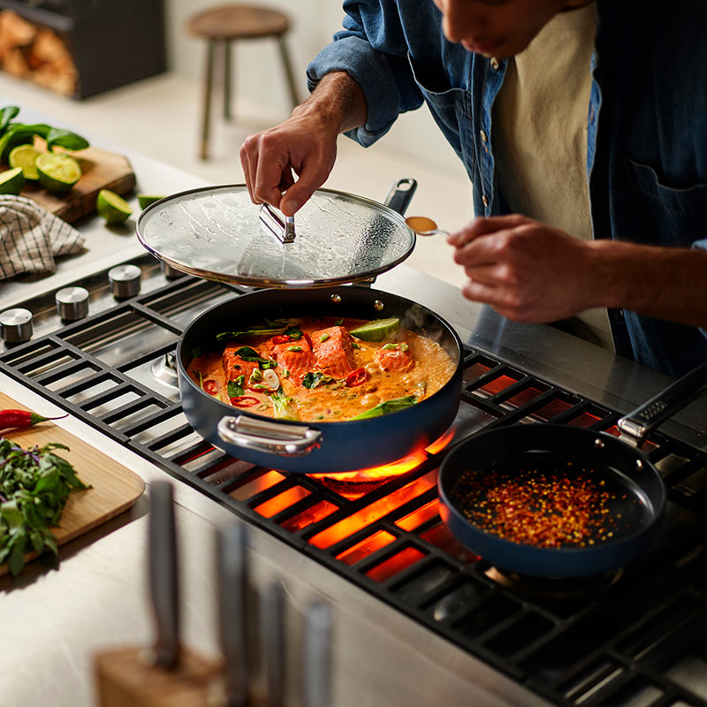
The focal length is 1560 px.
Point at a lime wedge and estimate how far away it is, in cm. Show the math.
Position in the image: (376, 330)
Edges: (351, 335), (399, 323)
Size in the image = sqrt((399 - 351)^2 + (335 - 323)^2) = 49 px
Actual size ≈ 5.4 cm
Distance = focal length * actual size / size in the image = 1560 * 5.4 / 49 = 171.9 cm
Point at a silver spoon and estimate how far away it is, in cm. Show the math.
Position in the image: (423, 225)
Edges: (405, 219), (449, 234)
Size in the image = sqrt((449 - 405)^2 + (234 - 219)^2) = 46 px
Actual size ≈ 4.9 cm
Distance = focal length * actual size / size in the image = 1560 * 4.9 / 46 = 166.2 cm
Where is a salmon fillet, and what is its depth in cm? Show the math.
Position in the image: (333, 352)
Edges: (326, 329), (342, 377)
Size in the image = sqrt((342 - 326)^2 + (377 - 329)^2) = 51 px
Actual size ≈ 5.4 cm
Distance = focal length * actual size / size in the image = 1560 * 5.4 / 51 = 165.2 cm
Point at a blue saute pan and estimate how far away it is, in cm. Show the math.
Position in the image: (320, 434)
Edges: (179, 386), (460, 389)
Size in the image = sqrt((460 - 179)^2 + (389 - 386)^2) = 281 px
Actual size ≈ 27.0 cm
Distance = focal length * actual size / size in the image = 1560 * 27.0 / 281 = 149.9 cm
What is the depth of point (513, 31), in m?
1.474
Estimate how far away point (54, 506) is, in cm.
146.8
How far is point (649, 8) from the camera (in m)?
1.570
